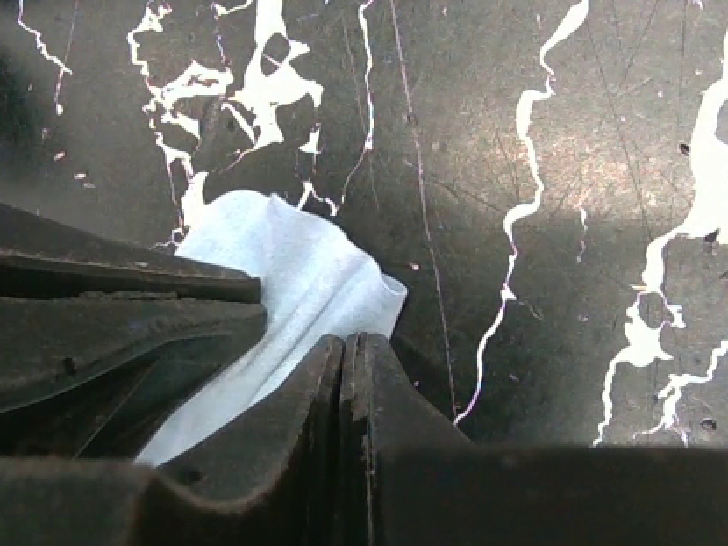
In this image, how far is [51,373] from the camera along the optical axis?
86 millimetres

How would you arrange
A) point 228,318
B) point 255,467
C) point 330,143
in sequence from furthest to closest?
point 330,143, point 228,318, point 255,467

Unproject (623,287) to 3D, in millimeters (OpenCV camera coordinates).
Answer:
(53, 3, 140)

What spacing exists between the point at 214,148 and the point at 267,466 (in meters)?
0.10

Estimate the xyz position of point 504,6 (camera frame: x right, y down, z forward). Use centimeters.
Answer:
(3.0, -5.6, 14.5)

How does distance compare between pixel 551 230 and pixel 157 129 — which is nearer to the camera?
pixel 551 230

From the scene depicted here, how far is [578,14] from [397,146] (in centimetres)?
4.6

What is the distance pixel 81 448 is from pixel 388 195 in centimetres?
7.9

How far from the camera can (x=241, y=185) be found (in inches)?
6.34

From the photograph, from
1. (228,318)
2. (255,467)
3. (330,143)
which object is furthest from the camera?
(330,143)

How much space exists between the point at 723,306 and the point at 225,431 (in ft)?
0.33

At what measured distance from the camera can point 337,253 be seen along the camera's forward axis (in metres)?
0.15

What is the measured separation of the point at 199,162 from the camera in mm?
164

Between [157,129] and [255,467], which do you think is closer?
[255,467]

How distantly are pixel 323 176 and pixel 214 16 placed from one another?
0.05 m

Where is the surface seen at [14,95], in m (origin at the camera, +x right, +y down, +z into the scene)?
(-0.089, -0.045, 0.176)

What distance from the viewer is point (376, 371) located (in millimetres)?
116

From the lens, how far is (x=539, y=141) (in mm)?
144

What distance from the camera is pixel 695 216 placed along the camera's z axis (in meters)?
0.14

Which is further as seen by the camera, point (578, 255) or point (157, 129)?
point (157, 129)

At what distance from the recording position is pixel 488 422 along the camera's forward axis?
0.15 meters

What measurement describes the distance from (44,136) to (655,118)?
0.472ft

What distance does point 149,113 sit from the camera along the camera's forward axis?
0.546ft
